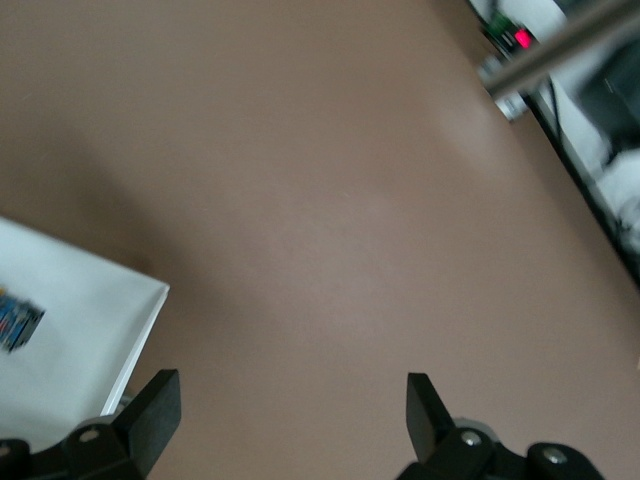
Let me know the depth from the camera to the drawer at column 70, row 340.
34.7 centimetres

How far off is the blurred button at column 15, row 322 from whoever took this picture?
32.3 centimetres

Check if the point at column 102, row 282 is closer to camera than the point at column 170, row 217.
Yes

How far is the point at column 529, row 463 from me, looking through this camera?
9.7 centimetres

